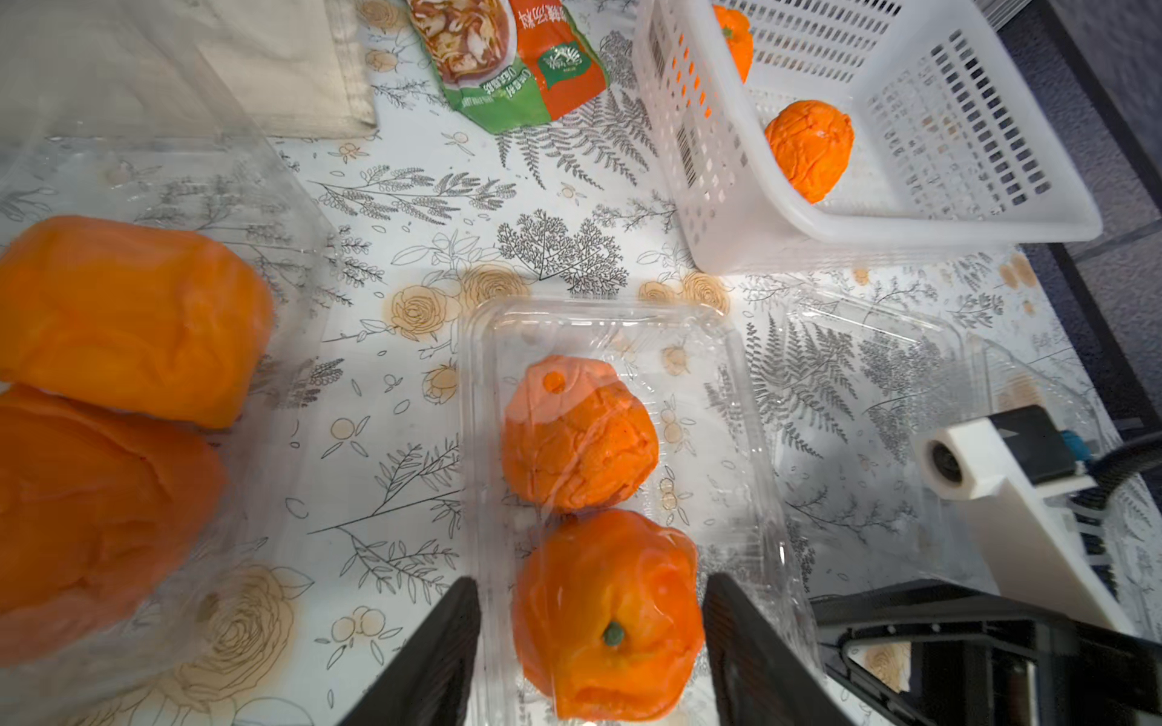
1. If the arm reached for the image centre instead of the white basket at 962,177, which way would it need to shift to reach the white basket at 962,177, left or right?
Right
2. Laying a cloth over one half of the frame, right or left, which half leaves the part of the white basket at 962,177 covered?
Right
